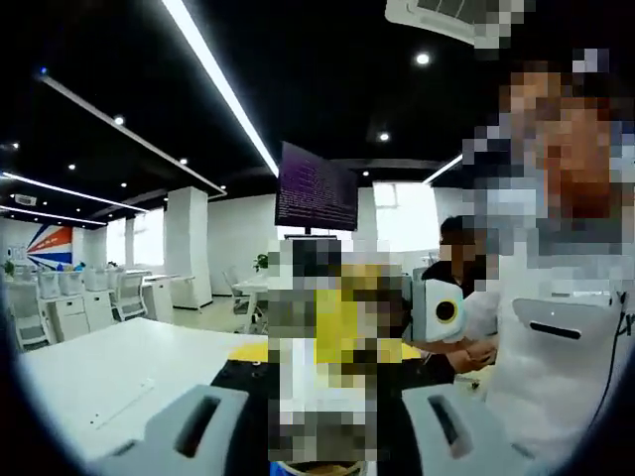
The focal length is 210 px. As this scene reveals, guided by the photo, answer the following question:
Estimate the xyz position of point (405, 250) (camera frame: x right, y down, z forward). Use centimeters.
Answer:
(191.7, 23.1, 468.2)

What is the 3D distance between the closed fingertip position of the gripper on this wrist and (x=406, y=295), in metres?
0.14

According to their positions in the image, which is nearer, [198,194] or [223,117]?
[223,117]

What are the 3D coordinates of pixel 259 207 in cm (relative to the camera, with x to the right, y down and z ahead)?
(-157.9, -80.1, 488.6)

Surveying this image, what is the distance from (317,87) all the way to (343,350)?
8.814 feet

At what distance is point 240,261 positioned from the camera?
4697 millimetres

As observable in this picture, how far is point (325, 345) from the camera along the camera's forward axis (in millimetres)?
83

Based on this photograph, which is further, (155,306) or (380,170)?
(380,170)

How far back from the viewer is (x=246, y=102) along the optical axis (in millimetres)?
2088

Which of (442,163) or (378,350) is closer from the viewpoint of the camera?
(378,350)

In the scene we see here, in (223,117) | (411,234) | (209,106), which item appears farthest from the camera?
(411,234)

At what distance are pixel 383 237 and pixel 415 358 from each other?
15.961 feet

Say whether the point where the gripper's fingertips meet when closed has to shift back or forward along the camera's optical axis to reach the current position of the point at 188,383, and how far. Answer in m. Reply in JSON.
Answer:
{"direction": "forward", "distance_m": 0.235}

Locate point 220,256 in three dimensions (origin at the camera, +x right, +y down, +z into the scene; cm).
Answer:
(-253.6, 38.6, 467.3)

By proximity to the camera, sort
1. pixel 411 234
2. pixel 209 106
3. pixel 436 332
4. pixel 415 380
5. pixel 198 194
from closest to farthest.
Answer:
pixel 415 380 → pixel 436 332 → pixel 209 106 → pixel 198 194 → pixel 411 234

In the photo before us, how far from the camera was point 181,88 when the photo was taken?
1.50 metres

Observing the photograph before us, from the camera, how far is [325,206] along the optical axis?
1031 mm

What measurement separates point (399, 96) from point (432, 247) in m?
3.65

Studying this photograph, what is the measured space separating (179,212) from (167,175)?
0.90 m

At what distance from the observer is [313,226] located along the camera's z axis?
37.89 inches

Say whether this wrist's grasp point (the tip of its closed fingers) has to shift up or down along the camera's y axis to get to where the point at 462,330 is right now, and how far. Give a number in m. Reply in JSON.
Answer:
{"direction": "down", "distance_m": 0.061}

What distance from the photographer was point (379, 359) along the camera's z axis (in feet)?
0.26

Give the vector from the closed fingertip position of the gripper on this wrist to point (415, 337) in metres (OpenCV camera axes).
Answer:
(0.111, 0.066, 0.089)

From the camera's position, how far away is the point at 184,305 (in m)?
3.41

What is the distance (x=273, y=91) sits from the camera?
1985 millimetres

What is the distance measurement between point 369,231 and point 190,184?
14.571ft

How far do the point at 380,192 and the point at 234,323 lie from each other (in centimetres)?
419.0
